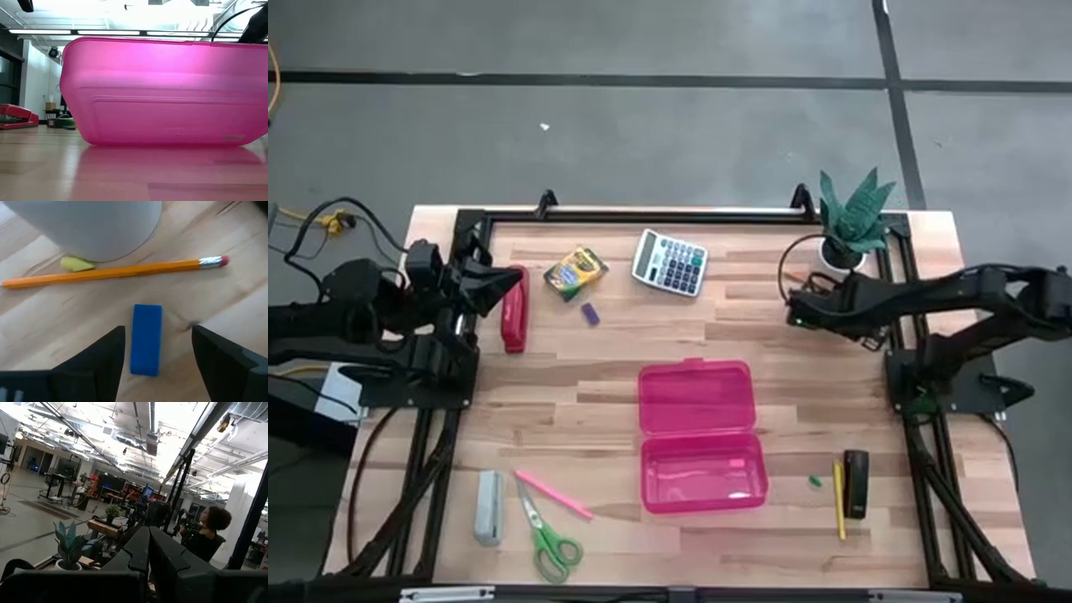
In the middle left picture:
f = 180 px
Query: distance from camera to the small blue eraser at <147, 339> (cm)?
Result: Close to 12.2cm.
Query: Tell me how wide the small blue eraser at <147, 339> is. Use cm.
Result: Around 2.0cm, I'd say.
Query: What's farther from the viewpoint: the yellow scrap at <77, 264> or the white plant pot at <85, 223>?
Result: It would be the yellow scrap.
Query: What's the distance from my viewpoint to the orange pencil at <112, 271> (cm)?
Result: Roughly 13.5cm from the viewpoint.
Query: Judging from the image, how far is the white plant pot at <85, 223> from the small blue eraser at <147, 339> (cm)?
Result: About 7.9cm.
